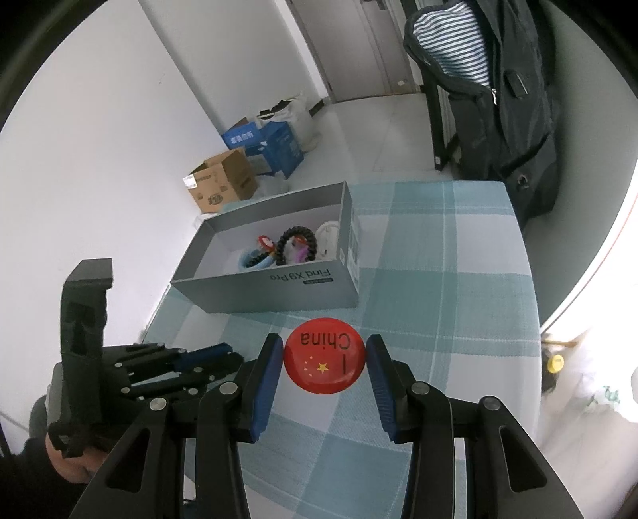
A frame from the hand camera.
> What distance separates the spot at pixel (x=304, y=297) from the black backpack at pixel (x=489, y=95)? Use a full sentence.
Measured in 3D, the distance from the spot at pixel (x=304, y=297) to the black backpack at pixel (x=489, y=95) is 342 mm.
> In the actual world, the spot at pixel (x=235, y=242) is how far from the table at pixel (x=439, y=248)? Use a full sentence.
Measured point to point, the spot at pixel (x=235, y=242) and the table at pixel (x=439, y=248) are 237 mm apart.
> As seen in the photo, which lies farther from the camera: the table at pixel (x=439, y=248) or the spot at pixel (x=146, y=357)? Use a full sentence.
Between the table at pixel (x=439, y=248) and the spot at pixel (x=146, y=357), the one lying at greater depth is the table at pixel (x=439, y=248).
